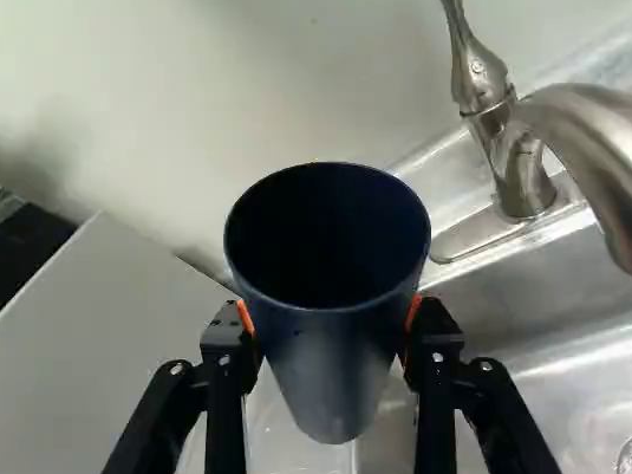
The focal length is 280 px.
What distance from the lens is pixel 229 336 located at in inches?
5.07

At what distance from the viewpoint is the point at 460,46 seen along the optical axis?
0.231 metres

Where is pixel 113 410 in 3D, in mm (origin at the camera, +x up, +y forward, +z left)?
(-198, 330, 230)

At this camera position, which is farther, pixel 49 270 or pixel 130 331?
pixel 130 331

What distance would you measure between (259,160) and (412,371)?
375 millimetres

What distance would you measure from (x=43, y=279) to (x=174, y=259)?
0.543 feet

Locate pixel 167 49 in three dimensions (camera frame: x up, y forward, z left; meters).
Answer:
(0.224, 0.341, 0.177)

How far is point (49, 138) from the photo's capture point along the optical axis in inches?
16.91

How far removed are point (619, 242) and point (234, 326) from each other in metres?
0.167

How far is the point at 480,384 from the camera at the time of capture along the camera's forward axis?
4.30 inches

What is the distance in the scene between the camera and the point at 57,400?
29.9cm

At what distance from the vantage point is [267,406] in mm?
416

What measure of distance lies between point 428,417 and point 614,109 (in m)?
0.146

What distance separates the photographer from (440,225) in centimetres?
41.0

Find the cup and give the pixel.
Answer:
[336,368]

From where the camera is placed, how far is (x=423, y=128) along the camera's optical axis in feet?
1.255

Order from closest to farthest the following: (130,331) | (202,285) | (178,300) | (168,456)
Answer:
(168,456)
(130,331)
(178,300)
(202,285)

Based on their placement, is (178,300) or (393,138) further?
(178,300)
